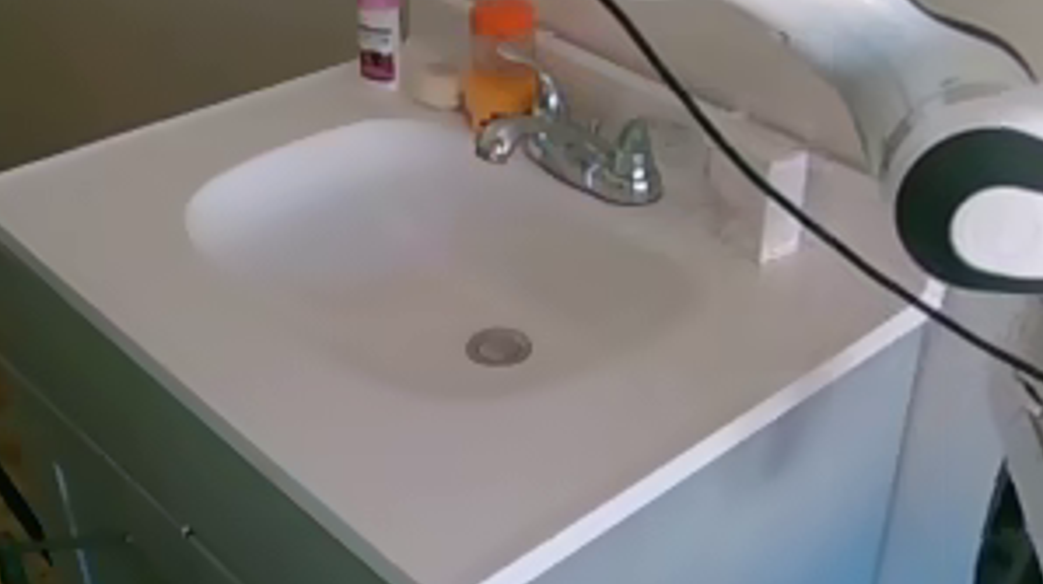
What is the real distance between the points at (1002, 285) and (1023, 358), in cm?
8.3
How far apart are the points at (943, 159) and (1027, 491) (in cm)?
21.3
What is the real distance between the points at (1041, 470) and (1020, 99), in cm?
20.5
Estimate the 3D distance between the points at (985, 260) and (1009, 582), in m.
0.222
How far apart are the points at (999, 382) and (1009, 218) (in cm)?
22.6
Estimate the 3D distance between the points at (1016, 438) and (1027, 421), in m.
0.017
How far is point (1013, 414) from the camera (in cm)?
79.1
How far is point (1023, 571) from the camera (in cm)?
75.4
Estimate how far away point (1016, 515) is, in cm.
79.7
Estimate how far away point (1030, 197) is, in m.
0.622
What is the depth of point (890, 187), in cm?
66.1
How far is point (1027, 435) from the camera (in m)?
0.759
